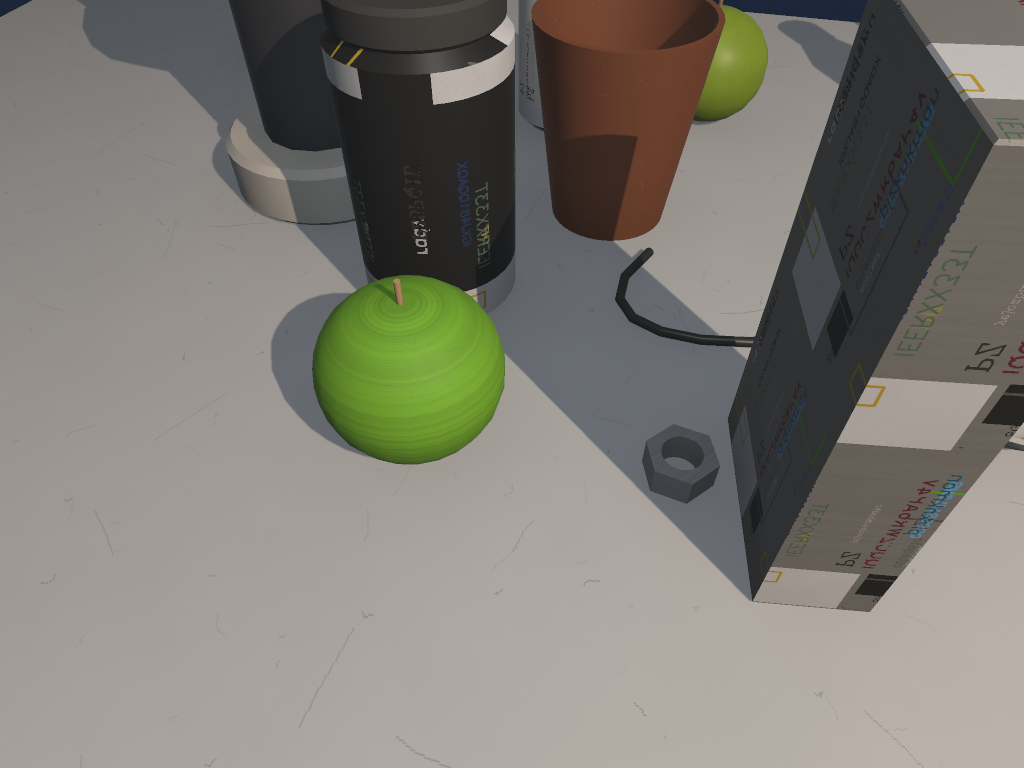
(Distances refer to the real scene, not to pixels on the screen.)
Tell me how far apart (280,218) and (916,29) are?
13.04 inches

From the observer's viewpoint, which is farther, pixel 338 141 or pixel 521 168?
pixel 521 168

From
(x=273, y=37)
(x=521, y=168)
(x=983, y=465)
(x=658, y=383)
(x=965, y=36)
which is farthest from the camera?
(x=521, y=168)

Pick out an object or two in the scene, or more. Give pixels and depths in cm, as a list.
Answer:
- nut [683, 449]: 29.2 cm

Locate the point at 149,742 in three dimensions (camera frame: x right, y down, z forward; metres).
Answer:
(-0.113, 0.111, 0.224)

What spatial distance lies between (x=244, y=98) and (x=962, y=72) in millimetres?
487

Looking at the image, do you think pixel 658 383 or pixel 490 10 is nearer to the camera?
pixel 490 10

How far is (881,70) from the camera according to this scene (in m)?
0.174

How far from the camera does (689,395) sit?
1.050 ft

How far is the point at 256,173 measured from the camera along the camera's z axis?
38.9 cm

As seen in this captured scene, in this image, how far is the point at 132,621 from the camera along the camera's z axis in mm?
251

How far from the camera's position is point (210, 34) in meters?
0.590

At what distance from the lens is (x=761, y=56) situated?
0.445 m

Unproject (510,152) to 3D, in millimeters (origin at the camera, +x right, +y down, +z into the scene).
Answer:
(-1, -98, 304)

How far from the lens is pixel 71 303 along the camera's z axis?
365 millimetres

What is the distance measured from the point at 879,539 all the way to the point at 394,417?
0.159 meters

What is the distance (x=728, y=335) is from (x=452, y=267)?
0.136 metres

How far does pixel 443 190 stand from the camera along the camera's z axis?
290mm
